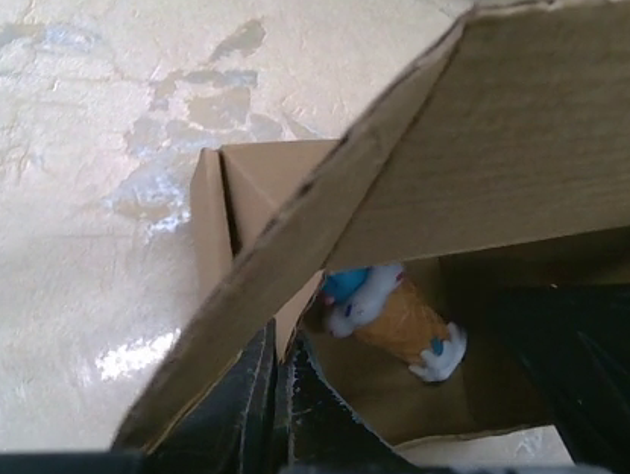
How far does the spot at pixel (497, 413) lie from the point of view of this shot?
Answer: 23.4cm
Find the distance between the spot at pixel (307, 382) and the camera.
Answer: 10.6cm
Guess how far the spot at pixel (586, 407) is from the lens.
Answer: 15.7cm
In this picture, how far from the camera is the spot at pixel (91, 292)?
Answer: 21.7cm
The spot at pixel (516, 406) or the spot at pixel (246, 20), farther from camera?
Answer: The spot at pixel (246, 20)
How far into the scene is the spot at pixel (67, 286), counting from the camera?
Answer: 21.6cm
